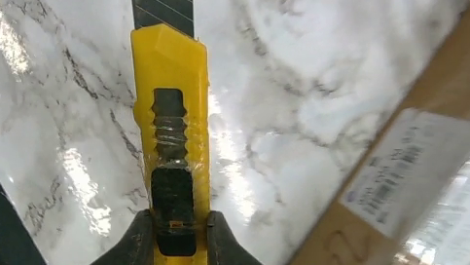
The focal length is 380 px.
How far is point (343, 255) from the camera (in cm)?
23.3
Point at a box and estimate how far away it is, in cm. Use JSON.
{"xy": [456, 99], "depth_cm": 21.7}
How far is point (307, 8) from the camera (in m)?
0.225
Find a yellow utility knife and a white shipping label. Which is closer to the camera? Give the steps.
Yellow utility knife: at (169, 57), depth ~ 11.3 cm
White shipping label: at (424, 147), depth ~ 22.0 cm
Comparison: 11.3 < 22.0
Closer to the camera: yellow utility knife
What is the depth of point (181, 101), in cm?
11.9
